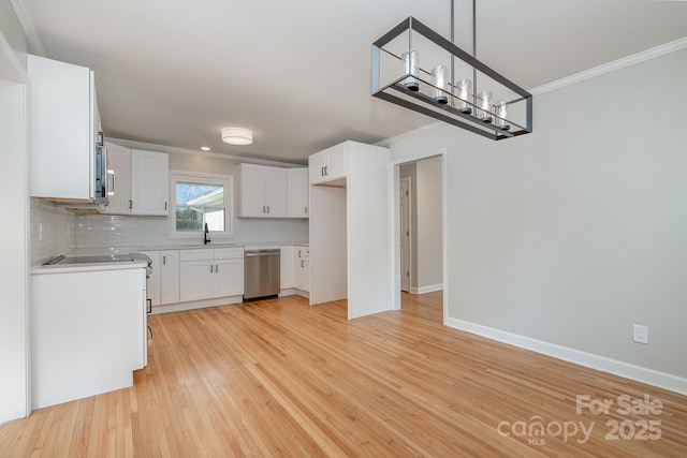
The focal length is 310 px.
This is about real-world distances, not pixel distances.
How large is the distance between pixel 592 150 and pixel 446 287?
1.93 m

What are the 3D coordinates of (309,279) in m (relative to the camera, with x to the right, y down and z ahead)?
(-0.53, 0.80, 4.91)

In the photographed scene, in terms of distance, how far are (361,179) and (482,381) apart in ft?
8.73

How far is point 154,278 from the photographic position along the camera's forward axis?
4117 mm

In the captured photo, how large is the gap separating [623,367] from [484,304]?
3.77ft

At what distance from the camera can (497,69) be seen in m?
2.54

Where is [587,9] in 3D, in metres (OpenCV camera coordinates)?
(1.43, -1.29, 1.83)

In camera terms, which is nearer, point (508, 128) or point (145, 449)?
point (145, 449)

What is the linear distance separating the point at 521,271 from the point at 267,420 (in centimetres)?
255

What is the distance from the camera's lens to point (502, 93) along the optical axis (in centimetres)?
290

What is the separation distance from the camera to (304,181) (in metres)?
5.62

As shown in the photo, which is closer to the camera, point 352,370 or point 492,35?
point 492,35

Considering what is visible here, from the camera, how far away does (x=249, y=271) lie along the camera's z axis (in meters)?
4.88

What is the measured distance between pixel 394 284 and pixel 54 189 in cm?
366

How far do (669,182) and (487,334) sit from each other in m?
1.94

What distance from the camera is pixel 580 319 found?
262cm

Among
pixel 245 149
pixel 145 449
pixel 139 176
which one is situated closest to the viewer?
pixel 145 449

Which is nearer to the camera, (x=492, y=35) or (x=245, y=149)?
(x=492, y=35)

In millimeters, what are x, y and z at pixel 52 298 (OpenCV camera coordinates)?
(-1920, 460, 2053)

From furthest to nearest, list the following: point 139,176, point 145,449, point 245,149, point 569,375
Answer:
point 245,149 → point 139,176 → point 569,375 → point 145,449

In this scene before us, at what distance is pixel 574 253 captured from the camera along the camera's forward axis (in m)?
2.65

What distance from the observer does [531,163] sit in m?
2.90

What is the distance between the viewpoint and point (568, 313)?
2.68 metres
